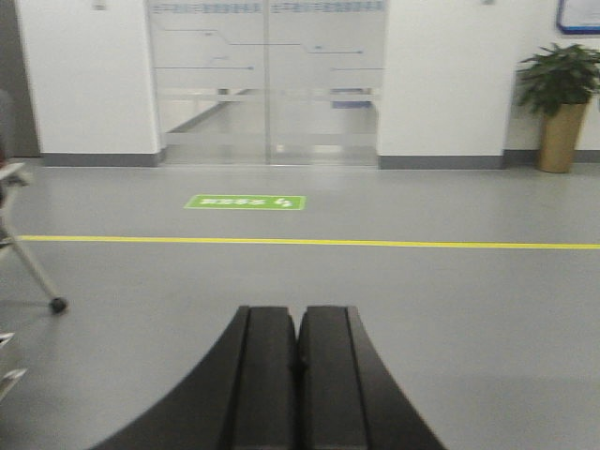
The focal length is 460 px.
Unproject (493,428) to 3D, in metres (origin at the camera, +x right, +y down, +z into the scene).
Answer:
(0.541, 0.596, 1.227)

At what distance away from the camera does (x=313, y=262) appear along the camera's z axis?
6.983 feet

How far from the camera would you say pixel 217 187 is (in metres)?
3.203

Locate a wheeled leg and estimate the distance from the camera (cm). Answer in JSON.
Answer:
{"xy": [37, 273], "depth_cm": 163.2}

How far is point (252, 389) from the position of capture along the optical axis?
0.333ft

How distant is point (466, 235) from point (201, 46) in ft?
7.611

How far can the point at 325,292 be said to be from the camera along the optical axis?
1.874 metres

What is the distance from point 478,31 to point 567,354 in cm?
250.8

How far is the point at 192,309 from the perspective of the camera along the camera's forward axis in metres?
1.767

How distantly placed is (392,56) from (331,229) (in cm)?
158.1

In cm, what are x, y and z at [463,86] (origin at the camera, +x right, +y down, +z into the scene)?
(127.9, -86.3, 340.0)

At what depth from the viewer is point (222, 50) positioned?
3.447 meters

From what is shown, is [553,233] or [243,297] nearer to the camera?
[243,297]

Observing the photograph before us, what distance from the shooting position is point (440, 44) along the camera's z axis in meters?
3.323

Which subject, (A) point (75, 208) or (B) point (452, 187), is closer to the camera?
(A) point (75, 208)

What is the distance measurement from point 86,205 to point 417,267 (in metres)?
2.015

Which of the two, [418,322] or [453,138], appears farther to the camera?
[453,138]

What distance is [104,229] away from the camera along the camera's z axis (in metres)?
2.524
